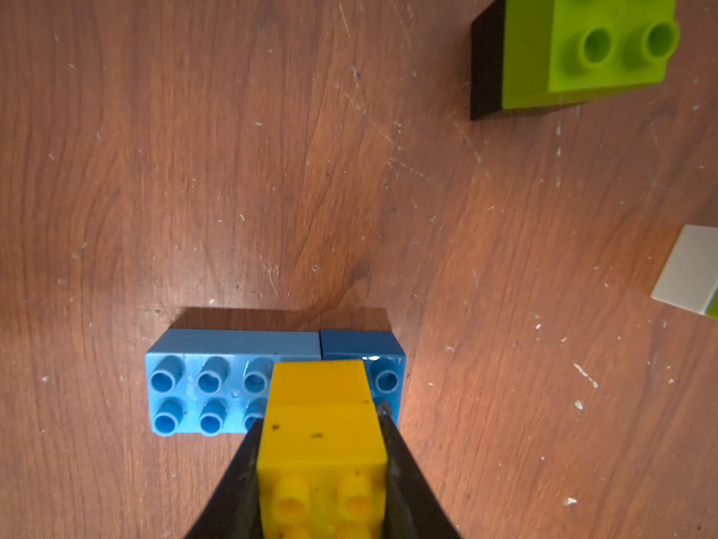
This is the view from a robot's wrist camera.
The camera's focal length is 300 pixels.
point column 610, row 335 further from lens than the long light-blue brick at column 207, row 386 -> Yes.
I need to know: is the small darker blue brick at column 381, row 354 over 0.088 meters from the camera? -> Yes.
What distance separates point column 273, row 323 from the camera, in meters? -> Its depth is about 0.12 meters.
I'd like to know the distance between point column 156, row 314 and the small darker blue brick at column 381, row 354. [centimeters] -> Best guess: 9 centimeters.
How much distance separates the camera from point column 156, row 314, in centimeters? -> Approximately 11 centimeters.
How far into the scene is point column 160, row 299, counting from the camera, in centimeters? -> That's 11 centimeters.
